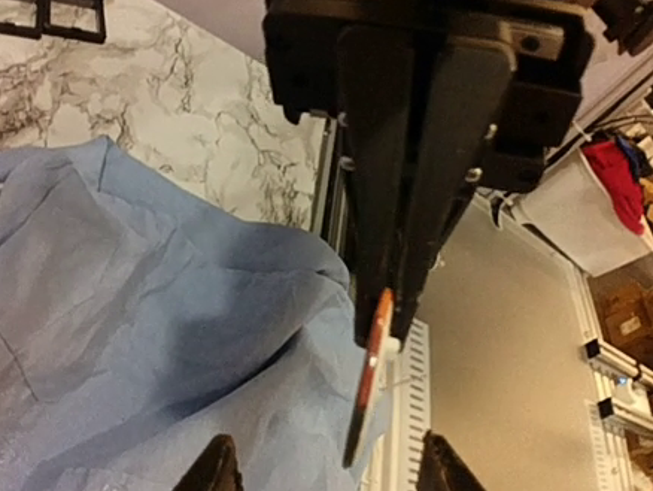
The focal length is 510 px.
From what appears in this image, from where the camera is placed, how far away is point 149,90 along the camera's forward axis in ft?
1.548

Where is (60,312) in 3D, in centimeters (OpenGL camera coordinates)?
(-13.3, -3.6, -23.2)

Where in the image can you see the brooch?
[366, 391]

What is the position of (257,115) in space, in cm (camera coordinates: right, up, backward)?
(-7.8, 14.4, -55.3)

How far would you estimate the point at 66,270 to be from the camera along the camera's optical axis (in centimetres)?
23.6

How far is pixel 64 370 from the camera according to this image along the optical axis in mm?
252

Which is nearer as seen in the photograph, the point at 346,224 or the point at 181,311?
the point at 181,311

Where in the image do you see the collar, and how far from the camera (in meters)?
(3, 172), 0.224 meters

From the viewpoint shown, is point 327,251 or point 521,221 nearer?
point 327,251

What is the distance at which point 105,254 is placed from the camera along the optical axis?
0.263 meters

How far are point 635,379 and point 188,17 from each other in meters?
0.946

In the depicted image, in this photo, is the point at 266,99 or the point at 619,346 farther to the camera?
the point at 619,346

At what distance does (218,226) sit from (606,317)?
2960mm

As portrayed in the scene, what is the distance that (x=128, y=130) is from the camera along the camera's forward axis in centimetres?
43.1

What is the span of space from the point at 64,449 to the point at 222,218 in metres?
0.236

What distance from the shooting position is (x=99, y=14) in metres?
0.474

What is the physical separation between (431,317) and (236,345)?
0.924ft

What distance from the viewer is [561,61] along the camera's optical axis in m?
0.134

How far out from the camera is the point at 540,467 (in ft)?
1.736
